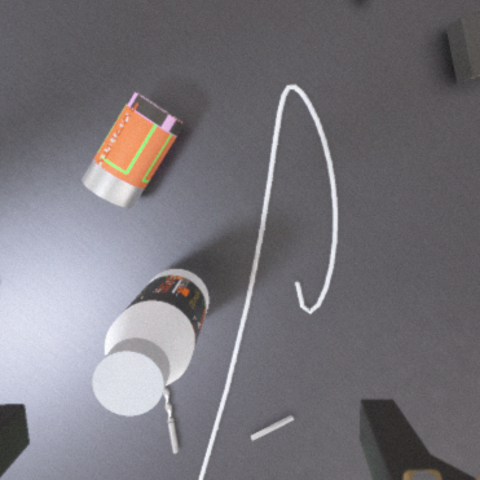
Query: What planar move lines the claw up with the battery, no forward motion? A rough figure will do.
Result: left by 6 cm, up by 7 cm
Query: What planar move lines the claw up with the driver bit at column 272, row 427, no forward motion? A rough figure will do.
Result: right by 2 cm, down by 12 cm
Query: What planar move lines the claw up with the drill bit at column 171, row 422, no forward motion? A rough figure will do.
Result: left by 5 cm, down by 12 cm
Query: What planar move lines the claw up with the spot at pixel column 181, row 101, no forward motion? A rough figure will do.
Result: left by 4 cm, up by 11 cm
